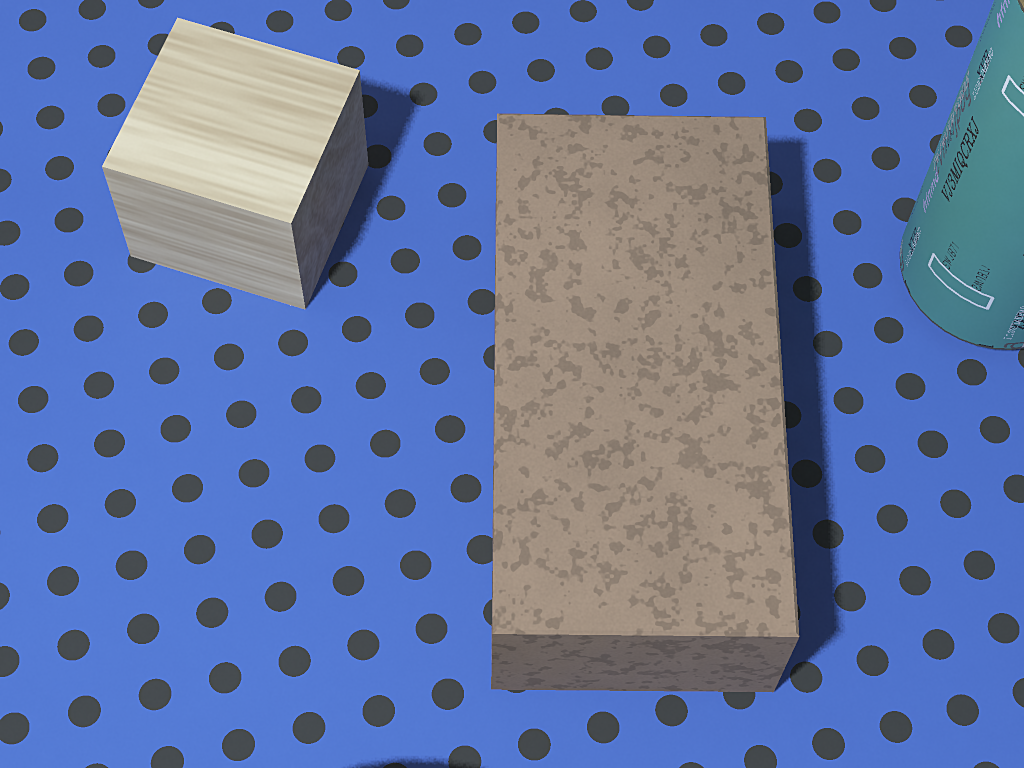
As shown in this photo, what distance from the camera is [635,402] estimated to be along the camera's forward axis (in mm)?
470

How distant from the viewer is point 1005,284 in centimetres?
49.3

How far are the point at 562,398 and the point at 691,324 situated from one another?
0.126ft

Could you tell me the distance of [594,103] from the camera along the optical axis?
561mm

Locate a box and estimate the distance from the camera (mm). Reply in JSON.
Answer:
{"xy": [638, 408], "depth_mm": 469}

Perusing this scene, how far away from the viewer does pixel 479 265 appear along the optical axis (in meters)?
0.537

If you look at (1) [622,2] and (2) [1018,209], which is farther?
(1) [622,2]

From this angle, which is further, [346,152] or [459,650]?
[346,152]

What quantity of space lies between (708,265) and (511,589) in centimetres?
10.0

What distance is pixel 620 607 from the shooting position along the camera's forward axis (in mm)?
446

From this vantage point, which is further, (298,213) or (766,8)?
(766,8)

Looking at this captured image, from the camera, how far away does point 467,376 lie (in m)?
0.522

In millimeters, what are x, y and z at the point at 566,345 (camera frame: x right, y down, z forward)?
(13, -9, 476)

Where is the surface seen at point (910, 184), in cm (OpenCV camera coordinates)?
(11.4, -5.7, 55.1)

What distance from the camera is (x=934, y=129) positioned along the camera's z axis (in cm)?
55.9

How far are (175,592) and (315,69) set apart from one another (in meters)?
0.141

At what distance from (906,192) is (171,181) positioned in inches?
8.16

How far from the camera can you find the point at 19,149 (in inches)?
21.70
